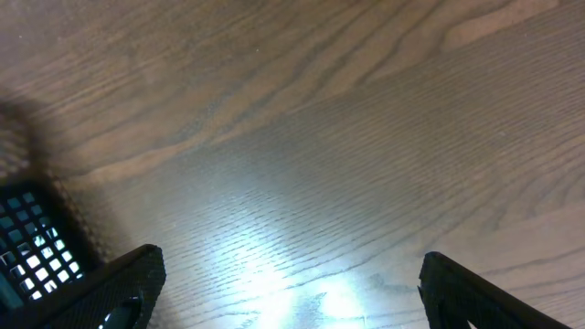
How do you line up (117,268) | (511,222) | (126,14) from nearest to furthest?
1. (117,268)
2. (126,14)
3. (511,222)

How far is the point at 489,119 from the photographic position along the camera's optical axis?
264 mm

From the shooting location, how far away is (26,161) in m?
0.275

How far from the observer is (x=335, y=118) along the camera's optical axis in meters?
0.266

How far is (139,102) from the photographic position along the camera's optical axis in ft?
0.866

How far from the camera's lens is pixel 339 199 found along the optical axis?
28.1cm

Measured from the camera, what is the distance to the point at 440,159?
27.2cm

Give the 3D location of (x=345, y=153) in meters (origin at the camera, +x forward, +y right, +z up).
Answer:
(0.272, 0.051, 0.009)

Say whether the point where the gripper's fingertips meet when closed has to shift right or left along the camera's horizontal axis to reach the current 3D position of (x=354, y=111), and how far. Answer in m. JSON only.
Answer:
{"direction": "right", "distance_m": 0.057}

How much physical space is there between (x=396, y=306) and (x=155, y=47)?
1.111 ft

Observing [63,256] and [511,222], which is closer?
[63,256]

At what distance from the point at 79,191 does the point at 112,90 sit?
10.3cm

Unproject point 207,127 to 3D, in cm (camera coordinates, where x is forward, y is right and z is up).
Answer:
(26.8, -7.4, 3.2)

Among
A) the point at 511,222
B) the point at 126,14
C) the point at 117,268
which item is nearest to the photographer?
the point at 117,268

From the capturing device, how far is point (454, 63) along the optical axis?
25.5 centimetres

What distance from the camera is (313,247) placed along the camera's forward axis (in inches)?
11.46

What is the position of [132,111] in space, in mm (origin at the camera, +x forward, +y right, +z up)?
(265, -141, 47)

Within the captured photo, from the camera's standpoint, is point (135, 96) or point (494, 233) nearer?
point (135, 96)

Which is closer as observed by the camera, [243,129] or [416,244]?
[243,129]

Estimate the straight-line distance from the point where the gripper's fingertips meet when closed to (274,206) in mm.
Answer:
189

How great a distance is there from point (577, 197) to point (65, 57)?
0.485m

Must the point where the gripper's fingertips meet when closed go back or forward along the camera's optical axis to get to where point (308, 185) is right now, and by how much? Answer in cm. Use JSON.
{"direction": "forward", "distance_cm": 18.4}

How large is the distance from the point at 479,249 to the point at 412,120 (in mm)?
147

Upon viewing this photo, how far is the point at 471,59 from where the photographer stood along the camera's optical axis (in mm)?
254

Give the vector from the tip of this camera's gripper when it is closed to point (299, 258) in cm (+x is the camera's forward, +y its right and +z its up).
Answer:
(19.9, 1.0, -5.9)

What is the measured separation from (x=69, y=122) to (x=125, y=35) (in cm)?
9.6

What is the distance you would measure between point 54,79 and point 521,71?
41.0 centimetres
